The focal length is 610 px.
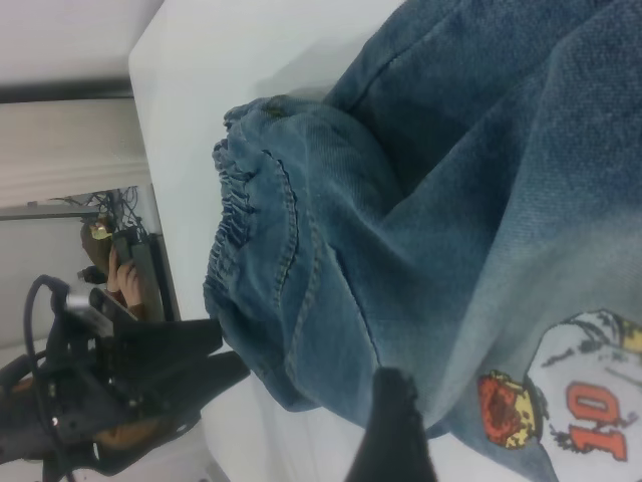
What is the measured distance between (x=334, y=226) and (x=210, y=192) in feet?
1.30

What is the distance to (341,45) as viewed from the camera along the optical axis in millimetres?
327

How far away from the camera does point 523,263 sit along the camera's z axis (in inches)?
6.84

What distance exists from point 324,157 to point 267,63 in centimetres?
19.6

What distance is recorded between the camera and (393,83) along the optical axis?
0.27 m

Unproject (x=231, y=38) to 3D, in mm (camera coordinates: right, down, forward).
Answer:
(-65, -160, 473)

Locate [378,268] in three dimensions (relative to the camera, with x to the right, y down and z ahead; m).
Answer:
(0.024, 0.008, 0.228)

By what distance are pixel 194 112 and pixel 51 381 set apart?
0.31m

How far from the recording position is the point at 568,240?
0.17 m

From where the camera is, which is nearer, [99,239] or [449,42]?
[449,42]

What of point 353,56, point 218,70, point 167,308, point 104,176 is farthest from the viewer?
point 167,308

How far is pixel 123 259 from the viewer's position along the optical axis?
209.7 cm

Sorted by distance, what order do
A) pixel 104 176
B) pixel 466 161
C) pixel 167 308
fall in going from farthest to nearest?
pixel 167 308 > pixel 104 176 > pixel 466 161

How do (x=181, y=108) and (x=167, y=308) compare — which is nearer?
(x=181, y=108)

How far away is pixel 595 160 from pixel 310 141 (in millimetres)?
128

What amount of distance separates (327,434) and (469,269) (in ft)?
0.94

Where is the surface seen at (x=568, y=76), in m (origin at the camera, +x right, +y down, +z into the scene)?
(0.063, -0.043, 0.154)

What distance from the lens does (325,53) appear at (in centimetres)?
34.5

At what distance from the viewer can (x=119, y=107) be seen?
0.95 m

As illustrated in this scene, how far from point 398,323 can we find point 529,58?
102 millimetres

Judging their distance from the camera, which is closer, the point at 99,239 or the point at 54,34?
the point at 54,34

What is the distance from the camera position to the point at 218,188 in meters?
0.59

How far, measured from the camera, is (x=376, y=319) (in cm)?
22.7
